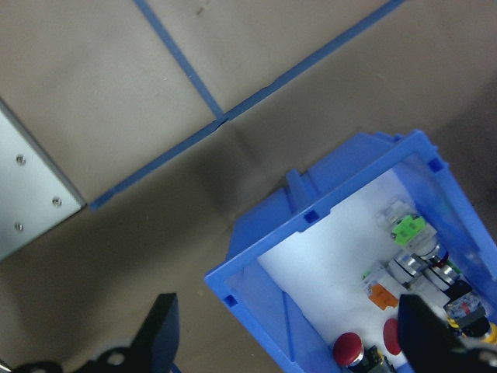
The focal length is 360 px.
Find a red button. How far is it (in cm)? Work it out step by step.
Location: (347, 347)
Endpoints: (337, 339), (357, 358)
Size in pixels = √((357 - 337)² + (358 - 339)²) = 28 px
Physical size ≈ 2.9 cm
Depth = focal length · physical size / size in pixels = 360 · 2.9 / 28 = 37.3 cm
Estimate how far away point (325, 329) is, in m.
0.419
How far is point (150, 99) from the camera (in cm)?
38.0
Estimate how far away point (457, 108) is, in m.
0.372
